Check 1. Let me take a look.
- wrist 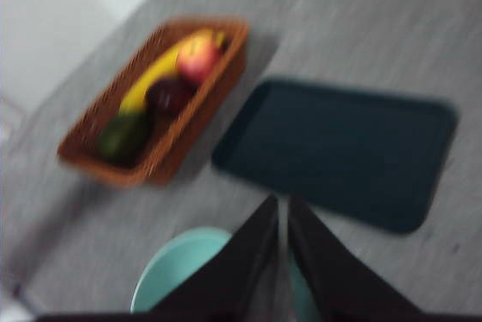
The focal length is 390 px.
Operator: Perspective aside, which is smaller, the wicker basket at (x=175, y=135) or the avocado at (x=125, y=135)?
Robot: The avocado.
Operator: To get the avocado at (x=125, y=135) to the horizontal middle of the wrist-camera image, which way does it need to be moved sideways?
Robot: Right.
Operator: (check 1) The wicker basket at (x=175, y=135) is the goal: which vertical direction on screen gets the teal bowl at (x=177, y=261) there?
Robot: Up.
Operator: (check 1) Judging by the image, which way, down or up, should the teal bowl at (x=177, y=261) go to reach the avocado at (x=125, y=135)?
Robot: Up.
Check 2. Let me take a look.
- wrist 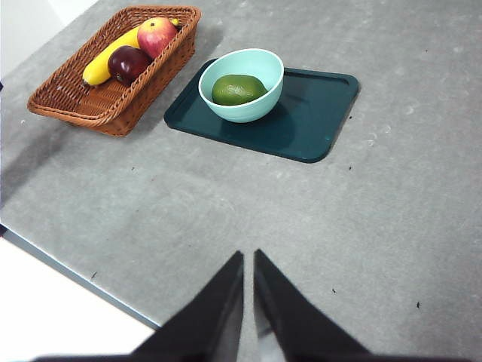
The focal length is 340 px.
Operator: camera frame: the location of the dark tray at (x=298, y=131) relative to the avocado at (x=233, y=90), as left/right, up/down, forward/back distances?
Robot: 3.4 inches right, then 2.2 inches down, then 0.2 inches back.
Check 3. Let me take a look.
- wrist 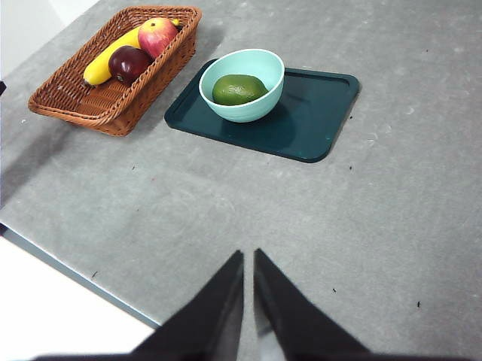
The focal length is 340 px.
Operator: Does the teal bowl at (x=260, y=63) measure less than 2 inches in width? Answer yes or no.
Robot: No.
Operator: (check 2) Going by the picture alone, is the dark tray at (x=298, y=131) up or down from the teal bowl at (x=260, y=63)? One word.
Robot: Down.
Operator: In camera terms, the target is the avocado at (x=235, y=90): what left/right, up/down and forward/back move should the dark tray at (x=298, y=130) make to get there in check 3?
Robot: 3.4 inches left, then 2.2 inches up, then 0.2 inches forward.
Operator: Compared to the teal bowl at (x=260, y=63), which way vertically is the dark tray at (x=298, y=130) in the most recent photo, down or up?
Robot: Down.
